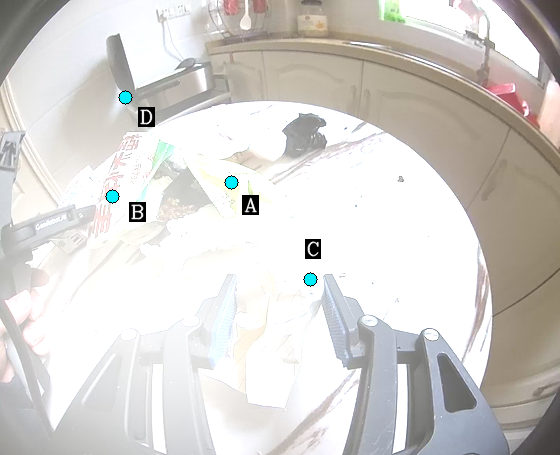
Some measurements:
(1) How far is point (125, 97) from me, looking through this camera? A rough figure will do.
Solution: 71 cm
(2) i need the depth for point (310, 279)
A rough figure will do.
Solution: 11 cm
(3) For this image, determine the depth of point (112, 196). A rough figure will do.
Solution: 13 cm
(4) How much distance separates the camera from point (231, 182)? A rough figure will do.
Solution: 14 cm
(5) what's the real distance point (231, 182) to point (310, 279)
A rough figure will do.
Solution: 8 cm
